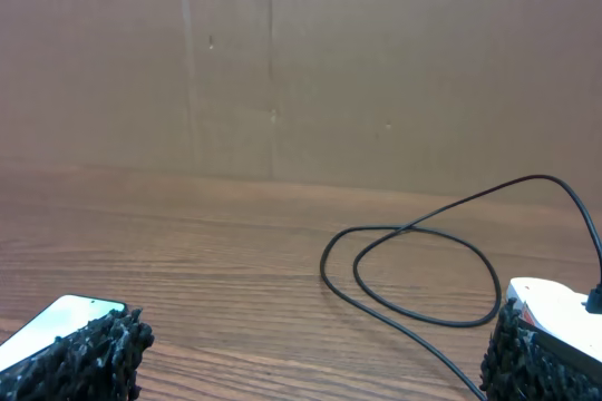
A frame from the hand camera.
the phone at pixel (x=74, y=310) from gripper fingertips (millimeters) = 341
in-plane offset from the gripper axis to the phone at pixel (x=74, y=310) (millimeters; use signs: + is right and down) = (-231, 164)
